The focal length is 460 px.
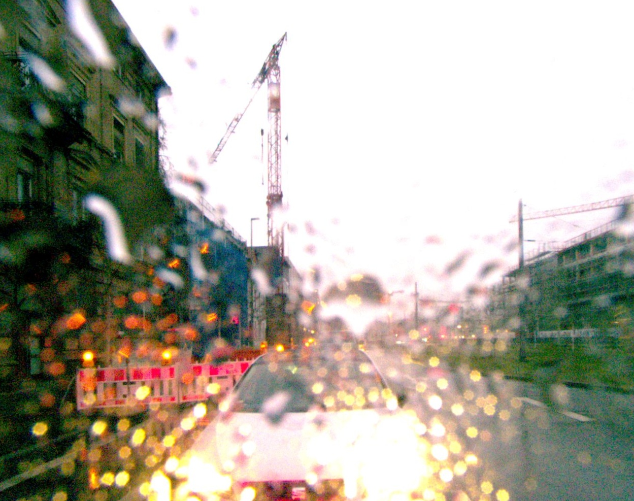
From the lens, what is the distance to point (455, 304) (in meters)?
42.1

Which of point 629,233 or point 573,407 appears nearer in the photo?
point 573,407

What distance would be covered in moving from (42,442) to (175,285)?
19558 millimetres

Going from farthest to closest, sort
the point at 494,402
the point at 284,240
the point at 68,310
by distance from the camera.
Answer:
1. the point at 284,240
2. the point at 68,310
3. the point at 494,402

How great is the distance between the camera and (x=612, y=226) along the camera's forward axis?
258 ft

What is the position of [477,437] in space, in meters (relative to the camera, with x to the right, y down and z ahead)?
(2.58, 2.97, 6.79)

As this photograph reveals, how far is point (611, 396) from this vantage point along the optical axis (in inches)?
411

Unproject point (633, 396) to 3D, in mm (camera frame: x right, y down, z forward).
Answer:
(7294, 3342, 9838)

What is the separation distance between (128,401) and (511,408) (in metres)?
8.14

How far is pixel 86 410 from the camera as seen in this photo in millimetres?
9961

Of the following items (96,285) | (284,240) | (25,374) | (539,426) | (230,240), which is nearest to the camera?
(539,426)

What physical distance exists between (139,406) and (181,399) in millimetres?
942

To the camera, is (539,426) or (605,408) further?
(605,408)

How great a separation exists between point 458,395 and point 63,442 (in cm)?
903

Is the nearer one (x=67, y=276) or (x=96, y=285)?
(x=67, y=276)

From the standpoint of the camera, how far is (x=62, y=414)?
396 inches

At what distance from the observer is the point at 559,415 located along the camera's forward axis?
8369 mm

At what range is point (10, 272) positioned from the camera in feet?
44.8

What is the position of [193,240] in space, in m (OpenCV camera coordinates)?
(-6.45, -0.31, 25.35)

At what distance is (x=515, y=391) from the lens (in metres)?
12.1

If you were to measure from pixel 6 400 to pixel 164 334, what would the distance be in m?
12.6

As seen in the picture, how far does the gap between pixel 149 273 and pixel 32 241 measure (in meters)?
10.5

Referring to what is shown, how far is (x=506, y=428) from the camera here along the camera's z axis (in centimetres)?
738
